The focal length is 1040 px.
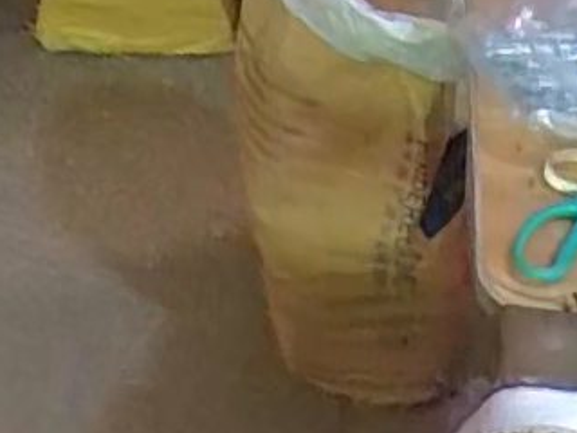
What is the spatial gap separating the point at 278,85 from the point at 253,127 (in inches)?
3.58

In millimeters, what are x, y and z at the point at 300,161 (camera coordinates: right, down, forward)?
(14, -64, 1198)

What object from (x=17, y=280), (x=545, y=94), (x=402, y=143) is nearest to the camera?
(x=545, y=94)

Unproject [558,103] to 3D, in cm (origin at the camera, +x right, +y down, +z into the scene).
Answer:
(19.7, -8.2, 74.4)

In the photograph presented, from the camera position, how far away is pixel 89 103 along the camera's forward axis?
5.882 ft

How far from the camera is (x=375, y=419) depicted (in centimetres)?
131.8

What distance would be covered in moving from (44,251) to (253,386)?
42.2 centimetres

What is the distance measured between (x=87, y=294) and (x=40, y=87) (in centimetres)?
50.8

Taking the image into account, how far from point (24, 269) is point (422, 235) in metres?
0.669

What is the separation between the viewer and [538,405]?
0.559 metres

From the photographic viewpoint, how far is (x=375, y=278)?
1243 millimetres

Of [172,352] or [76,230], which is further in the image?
[76,230]

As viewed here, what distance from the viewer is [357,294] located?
1.270 meters

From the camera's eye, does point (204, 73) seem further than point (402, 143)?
Yes

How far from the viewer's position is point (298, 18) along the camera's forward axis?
1.079 metres

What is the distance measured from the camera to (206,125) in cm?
169.6

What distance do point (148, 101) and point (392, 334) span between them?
691 mm

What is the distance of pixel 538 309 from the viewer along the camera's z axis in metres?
0.626

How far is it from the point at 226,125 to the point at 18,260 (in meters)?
0.384

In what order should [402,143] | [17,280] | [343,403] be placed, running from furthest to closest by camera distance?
[17,280], [343,403], [402,143]

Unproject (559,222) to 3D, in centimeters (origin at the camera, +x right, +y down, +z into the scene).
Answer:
(17.7, 0.4, 67.0)

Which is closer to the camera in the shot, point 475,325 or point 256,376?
point 475,325

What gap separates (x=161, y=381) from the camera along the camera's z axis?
4.630 ft
